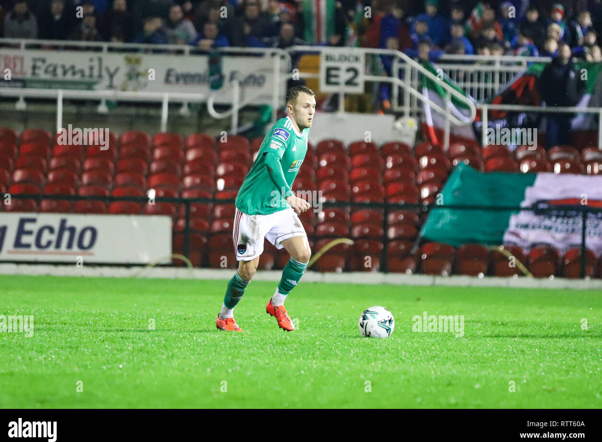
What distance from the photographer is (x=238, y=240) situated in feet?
28.0

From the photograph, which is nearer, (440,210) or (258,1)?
(440,210)

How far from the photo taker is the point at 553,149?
59.2ft

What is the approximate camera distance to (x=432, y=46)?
19.3 meters

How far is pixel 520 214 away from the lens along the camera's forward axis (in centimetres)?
1554

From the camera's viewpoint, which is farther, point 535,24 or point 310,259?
point 535,24

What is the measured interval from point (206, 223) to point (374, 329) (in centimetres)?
779

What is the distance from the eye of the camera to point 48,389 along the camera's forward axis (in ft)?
18.6

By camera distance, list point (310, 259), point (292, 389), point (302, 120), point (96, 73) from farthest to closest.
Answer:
point (96, 73) → point (310, 259) → point (302, 120) → point (292, 389)

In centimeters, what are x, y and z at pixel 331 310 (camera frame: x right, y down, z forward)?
(36, 105, 1091)

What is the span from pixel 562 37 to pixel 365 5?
13.8 feet

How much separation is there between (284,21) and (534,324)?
1090 centimetres

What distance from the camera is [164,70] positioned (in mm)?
18584

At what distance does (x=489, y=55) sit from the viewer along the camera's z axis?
18.6 m

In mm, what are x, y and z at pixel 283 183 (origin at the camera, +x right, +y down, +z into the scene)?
(-153, -330, 8187)

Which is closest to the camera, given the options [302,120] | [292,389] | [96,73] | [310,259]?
[292,389]

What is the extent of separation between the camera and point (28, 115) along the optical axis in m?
19.4

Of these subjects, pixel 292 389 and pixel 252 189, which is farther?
pixel 252 189

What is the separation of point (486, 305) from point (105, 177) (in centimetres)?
783

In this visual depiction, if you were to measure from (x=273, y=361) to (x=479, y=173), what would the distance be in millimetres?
10464

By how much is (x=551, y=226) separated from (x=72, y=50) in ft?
33.7

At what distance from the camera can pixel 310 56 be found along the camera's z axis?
1901cm

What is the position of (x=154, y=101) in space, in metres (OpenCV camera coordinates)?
(-3.08, -2.50, 19.50)
